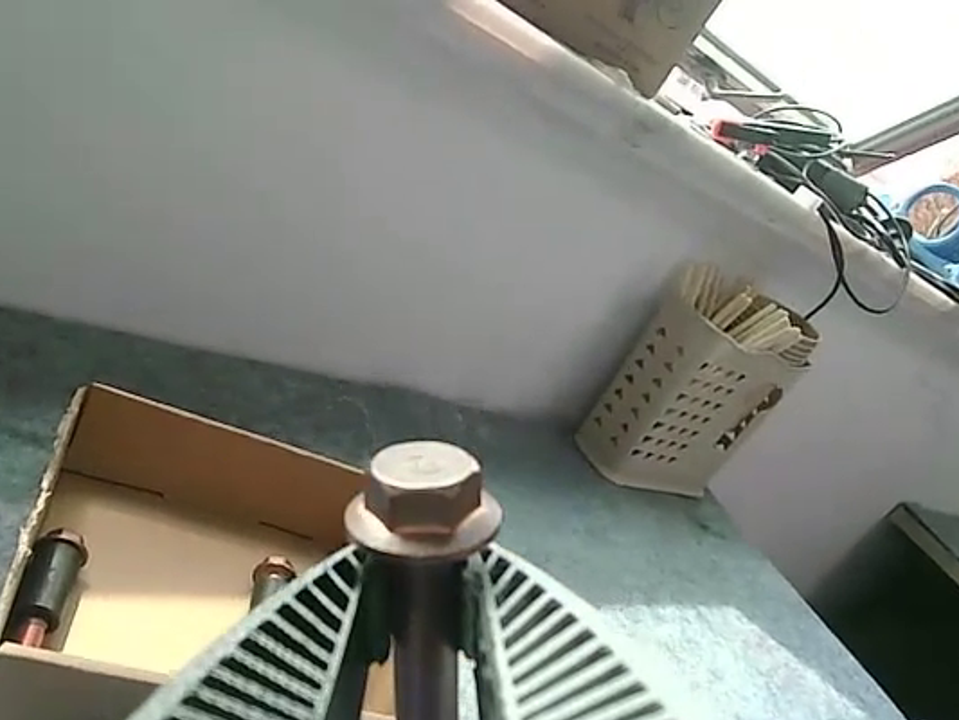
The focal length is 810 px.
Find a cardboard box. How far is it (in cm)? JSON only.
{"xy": [179, 499], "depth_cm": 40.3}
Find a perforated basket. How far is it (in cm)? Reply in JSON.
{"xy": [686, 396], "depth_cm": 66.4}
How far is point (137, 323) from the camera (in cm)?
50.7
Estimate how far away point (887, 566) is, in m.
1.276
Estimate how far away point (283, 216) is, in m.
0.499
